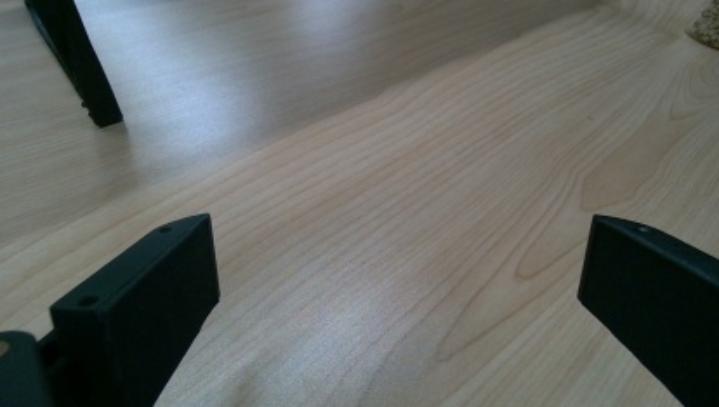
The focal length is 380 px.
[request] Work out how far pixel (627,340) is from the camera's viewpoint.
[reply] About 7.3 cm
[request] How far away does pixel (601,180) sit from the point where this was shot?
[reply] About 20.8 cm
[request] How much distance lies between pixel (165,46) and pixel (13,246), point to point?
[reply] About 17.0 cm
